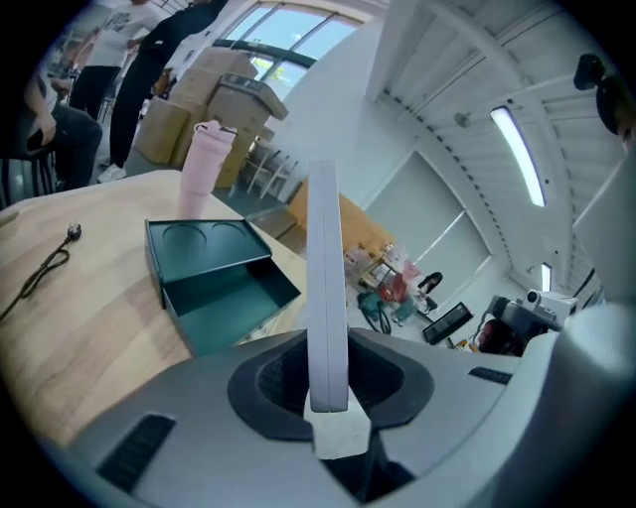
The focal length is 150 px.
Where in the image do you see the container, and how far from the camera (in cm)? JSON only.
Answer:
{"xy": [215, 282], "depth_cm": 26.8}

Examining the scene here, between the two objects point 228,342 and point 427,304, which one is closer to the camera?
point 228,342

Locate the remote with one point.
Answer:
[325, 278]

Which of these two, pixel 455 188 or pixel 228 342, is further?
pixel 455 188

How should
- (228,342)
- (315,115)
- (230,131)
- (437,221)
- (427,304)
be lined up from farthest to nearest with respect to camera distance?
(427,304), (437,221), (315,115), (230,131), (228,342)

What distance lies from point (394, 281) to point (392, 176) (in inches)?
77.35

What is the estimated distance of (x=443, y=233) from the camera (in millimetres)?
2746

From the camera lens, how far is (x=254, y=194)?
207.6 cm

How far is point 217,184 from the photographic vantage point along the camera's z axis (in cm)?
149.3

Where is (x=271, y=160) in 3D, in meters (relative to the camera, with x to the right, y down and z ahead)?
(-0.817, -1.510, 2.121)

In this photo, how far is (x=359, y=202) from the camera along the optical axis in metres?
2.682

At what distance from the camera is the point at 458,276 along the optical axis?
305.4cm

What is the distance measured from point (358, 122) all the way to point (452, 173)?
2.046 meters

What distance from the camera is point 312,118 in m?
2.114

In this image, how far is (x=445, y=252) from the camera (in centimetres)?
289.4

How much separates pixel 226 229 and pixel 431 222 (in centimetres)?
349.8

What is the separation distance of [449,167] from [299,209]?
3042mm

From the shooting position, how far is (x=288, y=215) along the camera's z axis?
2.508 metres

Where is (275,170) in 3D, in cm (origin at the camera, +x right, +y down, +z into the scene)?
(-76.4, -137.1, 220.9)
